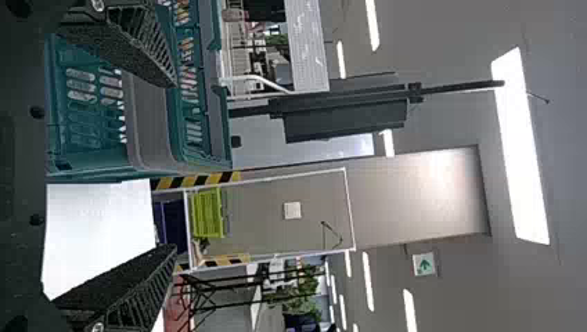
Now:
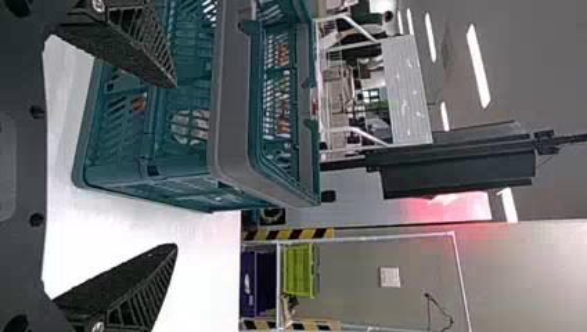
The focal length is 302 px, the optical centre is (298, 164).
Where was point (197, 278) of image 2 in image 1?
[113, 247]
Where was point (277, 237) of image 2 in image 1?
[182, 184]
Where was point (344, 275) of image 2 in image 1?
[251, 213]
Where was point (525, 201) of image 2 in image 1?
[402, 137]
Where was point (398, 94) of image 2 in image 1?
[298, 39]
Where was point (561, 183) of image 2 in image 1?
[425, 121]
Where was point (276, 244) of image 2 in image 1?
[182, 191]
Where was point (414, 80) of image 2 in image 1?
[314, 24]
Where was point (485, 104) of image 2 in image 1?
[374, 47]
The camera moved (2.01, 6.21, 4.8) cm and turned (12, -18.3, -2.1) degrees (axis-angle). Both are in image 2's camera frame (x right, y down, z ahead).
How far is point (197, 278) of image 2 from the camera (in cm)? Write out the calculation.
Match in image 1: (113, 247)
Lens distortion: small
With the camera's turn undone = (113, 247) rotated by (-12, 18.3, 2.1) degrees = (215, 299)
Shift in y = 299 − 278 = 21 px
Pixels from centre = 299 − 164 = 135 px
Depth = (focal length × move down − pixels from centre × move ahead) / shift = (302 × 6.21 − 135 × 4.8) / 21 = (1875.42 − 648) / 21 = 1227.42 / 21 = 58.4 cm
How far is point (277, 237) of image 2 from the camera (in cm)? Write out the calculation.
Match in image 1: (182, 184)
Lens distortion: small
With the camera's turn undone = (182, 184) rotated by (-12, 18.3, 2.1) degrees = (280, 244)
Shift in y = 244 − 237 = 7 px, too small to triangulate
Depth by eye ≈ 237.8 cm
